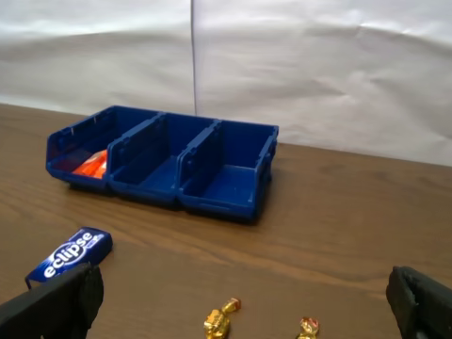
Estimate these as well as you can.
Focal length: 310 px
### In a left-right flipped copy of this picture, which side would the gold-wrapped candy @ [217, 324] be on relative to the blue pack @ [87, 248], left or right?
Left

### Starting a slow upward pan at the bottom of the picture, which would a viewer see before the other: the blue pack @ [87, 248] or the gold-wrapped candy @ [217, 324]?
The gold-wrapped candy

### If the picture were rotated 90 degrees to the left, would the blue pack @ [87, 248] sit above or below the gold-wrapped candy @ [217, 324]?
Below

